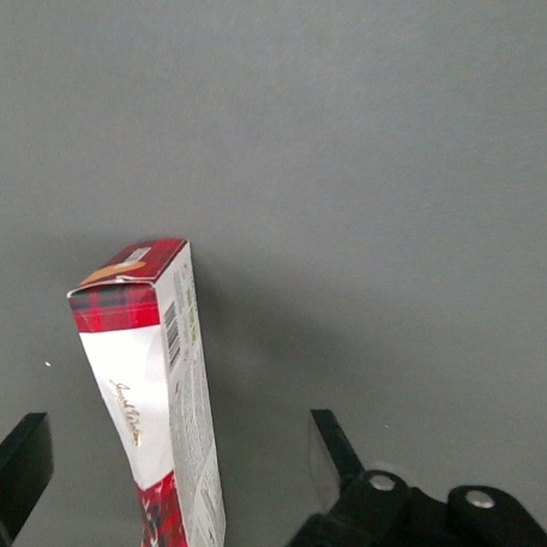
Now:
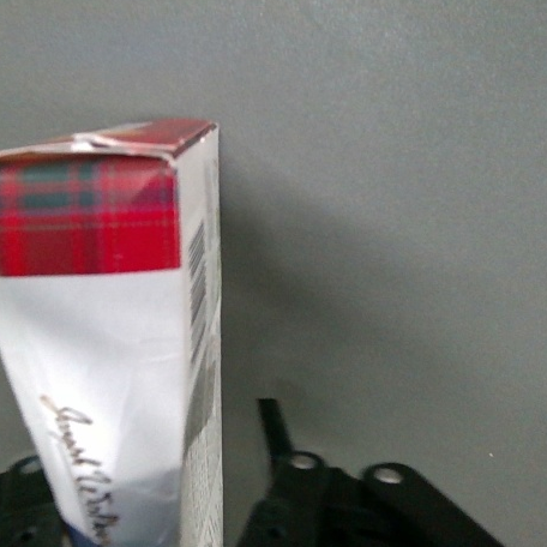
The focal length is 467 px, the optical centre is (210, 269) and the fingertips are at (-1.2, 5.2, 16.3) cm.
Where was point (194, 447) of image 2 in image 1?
[182, 408]
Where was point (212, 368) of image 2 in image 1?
[193, 372]
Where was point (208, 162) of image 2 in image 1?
[177, 270]
